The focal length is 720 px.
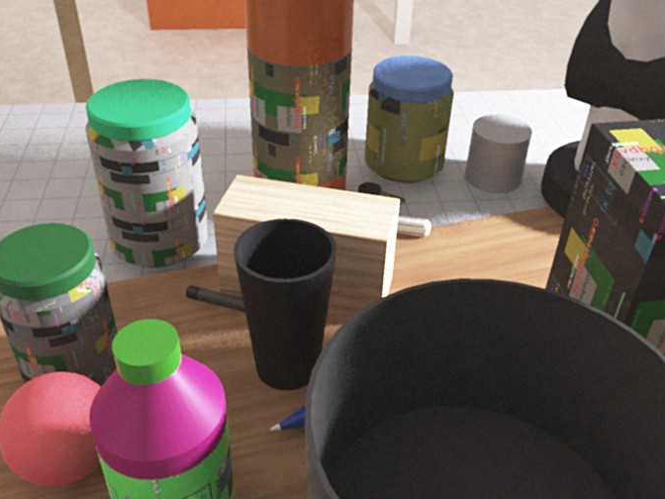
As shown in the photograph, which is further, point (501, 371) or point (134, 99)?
point (134, 99)

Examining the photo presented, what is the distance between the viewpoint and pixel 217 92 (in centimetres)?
287.1

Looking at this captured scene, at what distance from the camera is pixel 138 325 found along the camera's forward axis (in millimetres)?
342

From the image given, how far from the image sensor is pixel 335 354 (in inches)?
15.48

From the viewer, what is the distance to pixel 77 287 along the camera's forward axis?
450 millimetres

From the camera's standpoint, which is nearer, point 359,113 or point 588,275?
point 588,275

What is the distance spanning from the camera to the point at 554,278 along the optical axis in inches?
20.80

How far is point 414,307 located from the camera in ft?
1.405

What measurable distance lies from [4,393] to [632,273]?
0.421 m

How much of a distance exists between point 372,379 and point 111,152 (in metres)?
0.260

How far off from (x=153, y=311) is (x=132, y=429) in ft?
0.775

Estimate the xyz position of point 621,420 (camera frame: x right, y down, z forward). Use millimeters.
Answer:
(171, 101, 421)

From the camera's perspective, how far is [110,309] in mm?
490

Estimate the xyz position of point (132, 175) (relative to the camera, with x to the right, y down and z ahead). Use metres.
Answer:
(-0.152, -0.056, 0.545)

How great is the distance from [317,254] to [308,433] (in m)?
0.167

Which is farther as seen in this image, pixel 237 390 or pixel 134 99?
pixel 134 99

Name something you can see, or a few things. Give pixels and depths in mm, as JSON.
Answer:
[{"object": "box", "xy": [655, 231], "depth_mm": 399}, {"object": "ball", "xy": [49, 430], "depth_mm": 404}, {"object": "jar", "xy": [53, 302], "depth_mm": 442}]

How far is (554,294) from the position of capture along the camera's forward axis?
1.374ft
